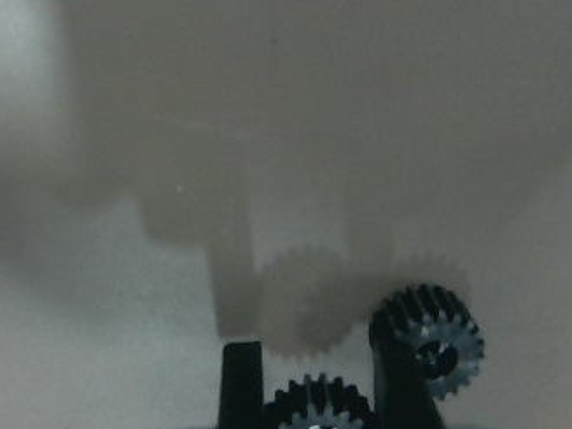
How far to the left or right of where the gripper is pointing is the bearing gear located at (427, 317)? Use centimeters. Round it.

2 centimeters to the right

